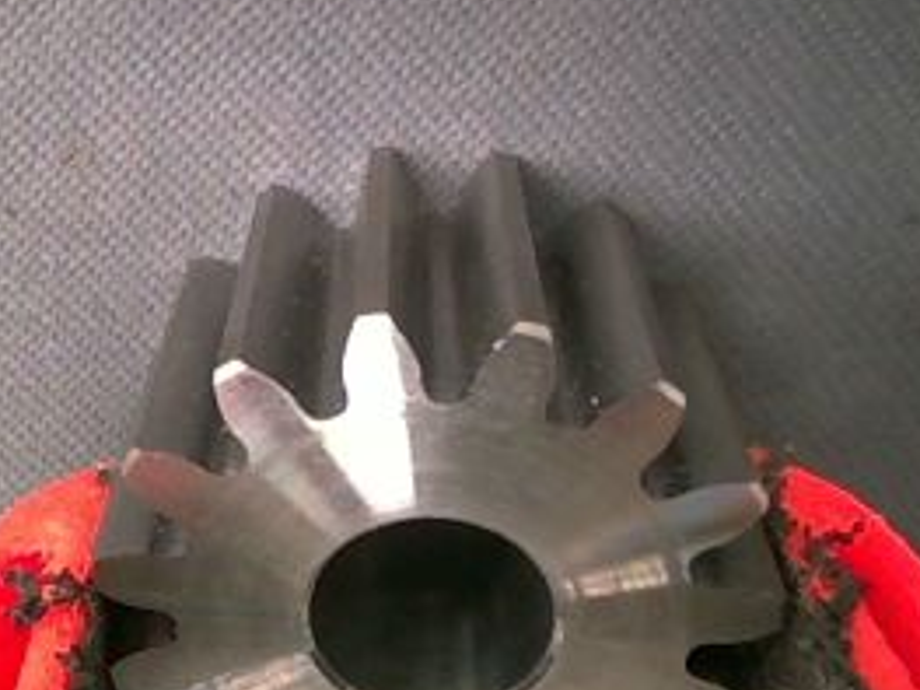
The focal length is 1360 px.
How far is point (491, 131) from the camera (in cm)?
9.6
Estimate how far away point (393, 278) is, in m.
0.081
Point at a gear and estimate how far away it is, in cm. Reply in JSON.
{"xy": [439, 604], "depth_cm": 8.6}
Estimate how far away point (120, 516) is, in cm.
8.2
